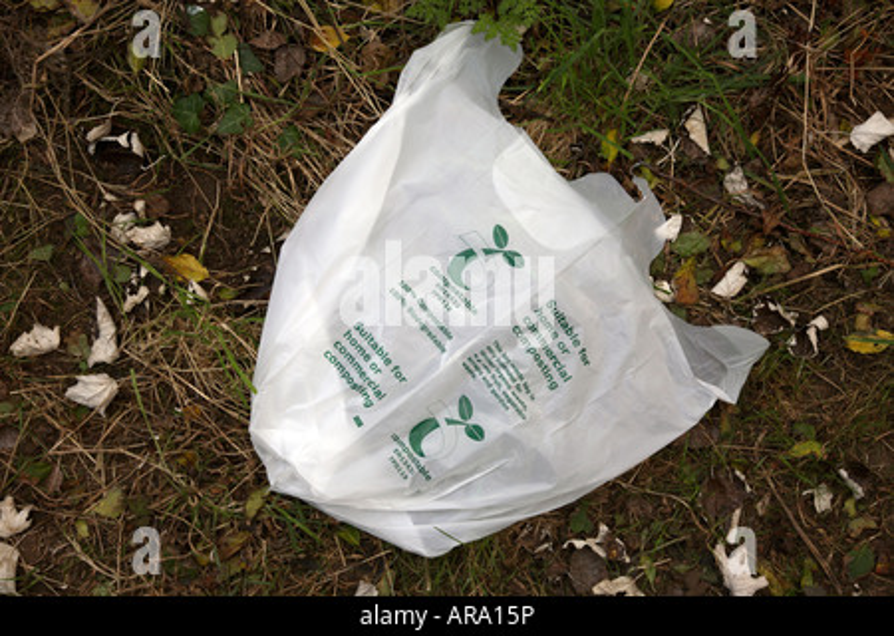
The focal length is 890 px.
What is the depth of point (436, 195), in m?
0.690
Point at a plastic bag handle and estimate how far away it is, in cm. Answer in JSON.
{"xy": [459, 64], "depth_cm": 71.3}
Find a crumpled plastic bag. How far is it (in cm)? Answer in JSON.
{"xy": [469, 322], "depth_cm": 67.7}
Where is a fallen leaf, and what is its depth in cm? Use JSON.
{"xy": [104, 338], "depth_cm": 79.6}
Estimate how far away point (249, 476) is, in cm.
79.4
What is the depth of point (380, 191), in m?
0.692
